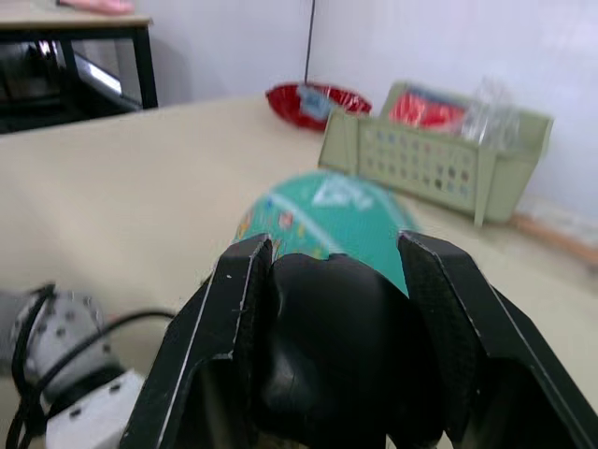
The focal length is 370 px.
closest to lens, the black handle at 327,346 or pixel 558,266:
The black handle at 327,346.
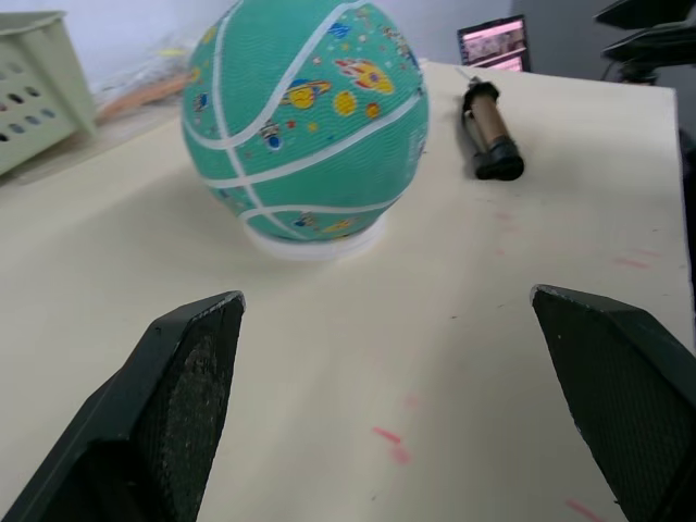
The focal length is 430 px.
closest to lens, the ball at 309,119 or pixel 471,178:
The ball at 309,119.
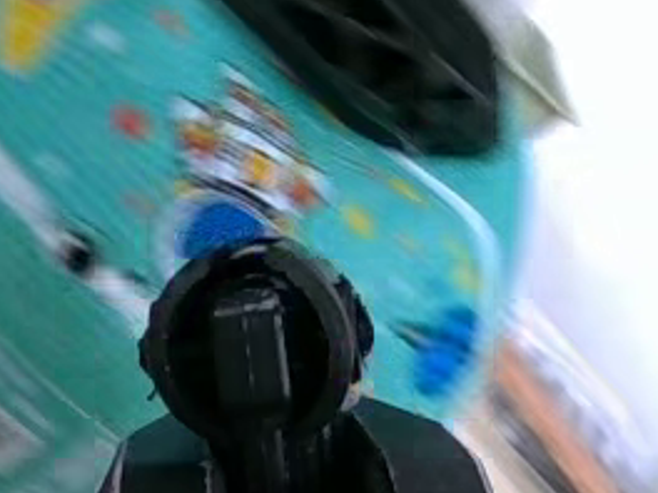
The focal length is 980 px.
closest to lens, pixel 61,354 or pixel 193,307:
Pixel 193,307.
